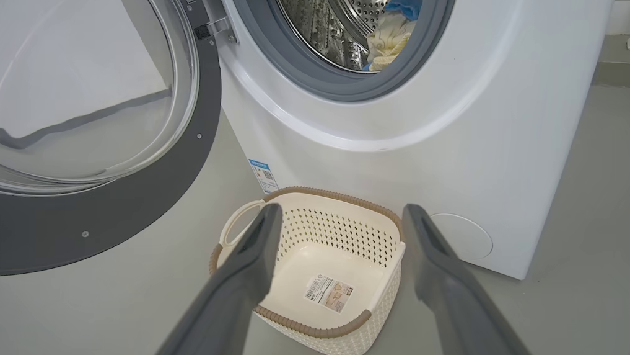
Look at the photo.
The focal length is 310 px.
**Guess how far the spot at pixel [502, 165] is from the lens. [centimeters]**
approximately 34.6 cm

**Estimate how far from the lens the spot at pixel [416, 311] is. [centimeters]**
approximately 47.4 cm

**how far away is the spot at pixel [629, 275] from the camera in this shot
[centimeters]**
approximately 43.0 cm

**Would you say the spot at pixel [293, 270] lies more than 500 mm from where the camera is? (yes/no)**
yes

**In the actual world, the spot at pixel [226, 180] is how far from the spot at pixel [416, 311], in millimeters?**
approximately 616 mm

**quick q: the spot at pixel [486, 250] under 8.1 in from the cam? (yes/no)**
no

